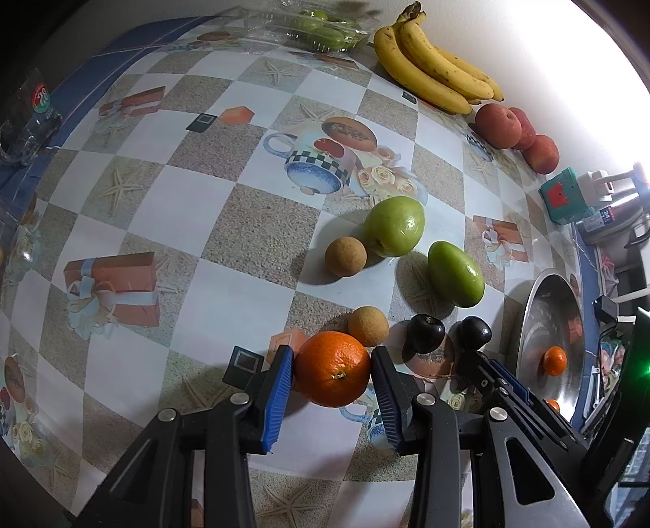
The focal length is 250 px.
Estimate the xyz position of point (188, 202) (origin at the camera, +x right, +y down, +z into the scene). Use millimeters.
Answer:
(-100, -59, 150)

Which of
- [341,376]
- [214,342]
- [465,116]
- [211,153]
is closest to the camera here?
[341,376]

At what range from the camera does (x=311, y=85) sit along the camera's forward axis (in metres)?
0.201

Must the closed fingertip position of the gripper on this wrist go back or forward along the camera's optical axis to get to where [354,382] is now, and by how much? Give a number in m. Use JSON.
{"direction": "back", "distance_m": 0.020}

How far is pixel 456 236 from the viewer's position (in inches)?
8.11

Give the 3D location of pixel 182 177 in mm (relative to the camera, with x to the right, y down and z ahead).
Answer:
(-111, -81, 151)

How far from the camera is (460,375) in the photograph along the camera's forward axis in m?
0.178

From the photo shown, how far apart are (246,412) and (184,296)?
0.099 m

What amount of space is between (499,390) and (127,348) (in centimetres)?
22.2

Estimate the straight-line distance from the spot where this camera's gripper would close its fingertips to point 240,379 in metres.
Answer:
0.058

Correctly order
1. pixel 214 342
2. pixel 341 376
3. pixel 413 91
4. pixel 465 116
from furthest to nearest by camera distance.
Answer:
pixel 465 116, pixel 413 91, pixel 214 342, pixel 341 376

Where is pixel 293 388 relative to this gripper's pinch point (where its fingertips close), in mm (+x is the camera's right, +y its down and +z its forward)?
(-22, 28, 13)

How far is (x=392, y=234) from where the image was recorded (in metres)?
0.148

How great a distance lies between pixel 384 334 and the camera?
0.149 metres

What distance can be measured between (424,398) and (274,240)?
130 millimetres

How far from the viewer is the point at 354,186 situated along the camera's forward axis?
7.34 inches

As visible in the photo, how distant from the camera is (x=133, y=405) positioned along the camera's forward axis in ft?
0.368

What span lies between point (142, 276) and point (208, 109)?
16.0cm

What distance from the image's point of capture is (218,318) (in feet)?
0.465

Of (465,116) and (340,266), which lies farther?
(465,116)

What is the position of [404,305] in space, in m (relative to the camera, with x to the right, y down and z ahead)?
(0.055, 0.014, 0.177)

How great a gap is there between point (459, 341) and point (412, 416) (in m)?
0.142

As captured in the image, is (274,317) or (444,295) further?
(444,295)

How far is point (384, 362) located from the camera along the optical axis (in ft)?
0.330

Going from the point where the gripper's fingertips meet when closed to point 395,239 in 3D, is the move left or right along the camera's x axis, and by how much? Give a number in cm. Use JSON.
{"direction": "right", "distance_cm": 4.1}

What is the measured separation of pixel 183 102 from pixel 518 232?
40.3 centimetres

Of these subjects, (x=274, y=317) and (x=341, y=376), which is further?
(x=274, y=317)
